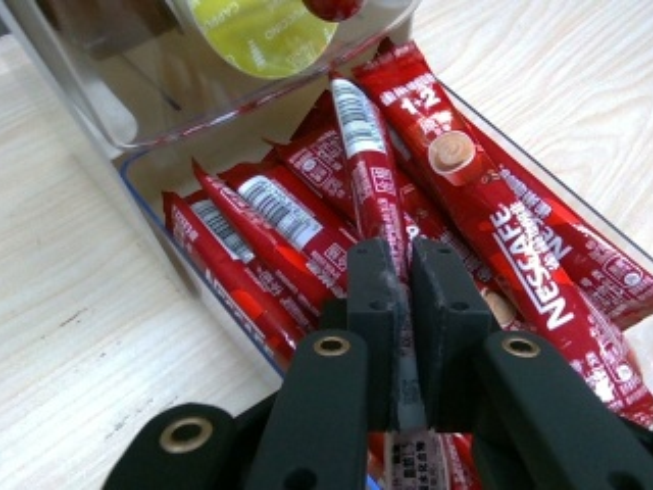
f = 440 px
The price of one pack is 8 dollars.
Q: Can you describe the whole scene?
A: A box full of red Nescafe sticks sits on a light wood-grain surface, with a dark gripper closing around one of the sticks. Behind the sticks is a clear plastic section holding a round item with a yellow-green lid.
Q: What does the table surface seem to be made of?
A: It seems to be made of light-coloured wood or a wood-look material.
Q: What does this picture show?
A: A dark gripper is reaching into a box filled with red Nescafe coffee sticks on a pale table.
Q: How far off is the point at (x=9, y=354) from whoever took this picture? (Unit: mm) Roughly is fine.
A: 204 mm.
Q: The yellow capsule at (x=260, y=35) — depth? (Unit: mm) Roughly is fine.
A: 126 mm.
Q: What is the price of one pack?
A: 8 dollars
